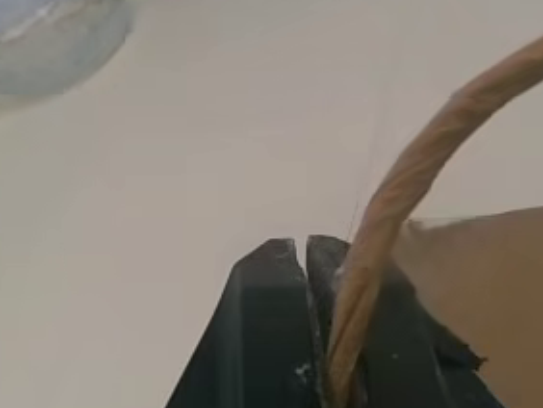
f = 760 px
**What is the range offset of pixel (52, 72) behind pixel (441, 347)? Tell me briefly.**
Close to 550mm.

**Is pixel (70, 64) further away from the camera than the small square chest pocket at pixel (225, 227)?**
I can't find the small square chest pocket in this picture.

